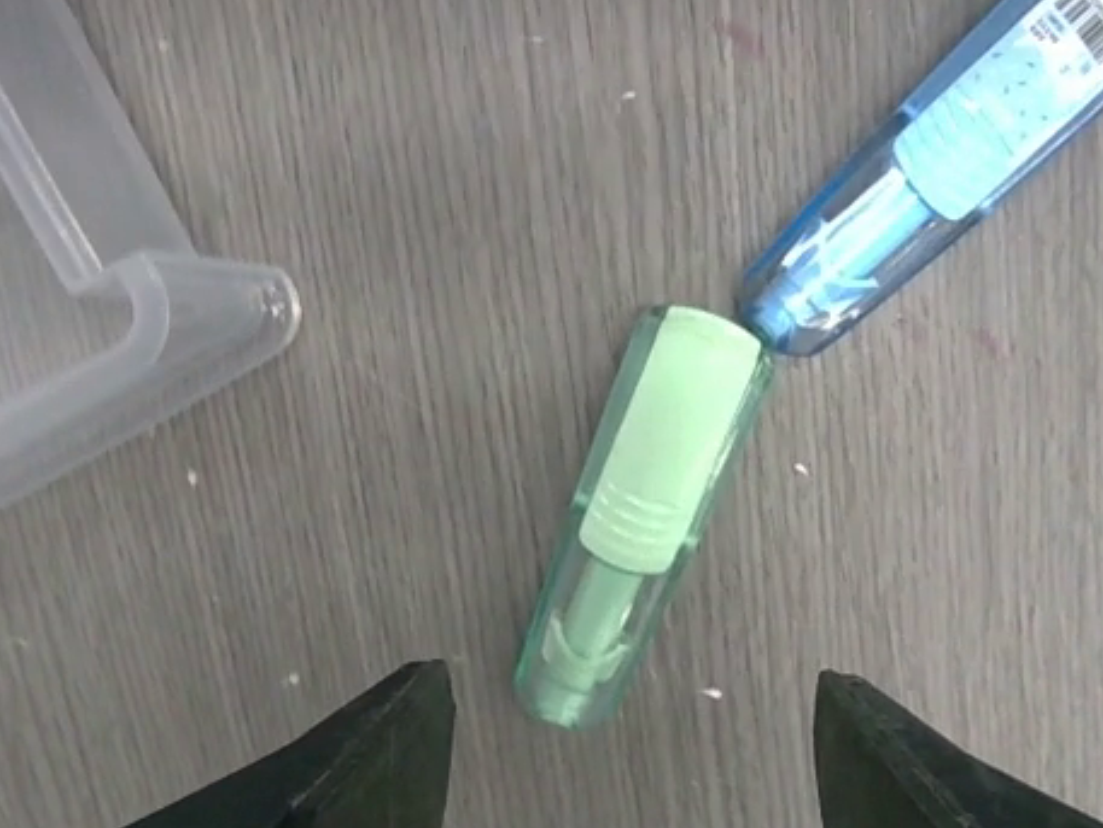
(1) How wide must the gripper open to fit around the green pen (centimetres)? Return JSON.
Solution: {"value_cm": 2.5}
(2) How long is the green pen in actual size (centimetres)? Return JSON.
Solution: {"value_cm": 8.4}
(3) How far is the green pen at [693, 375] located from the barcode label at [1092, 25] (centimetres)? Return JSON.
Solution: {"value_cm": 8.9}
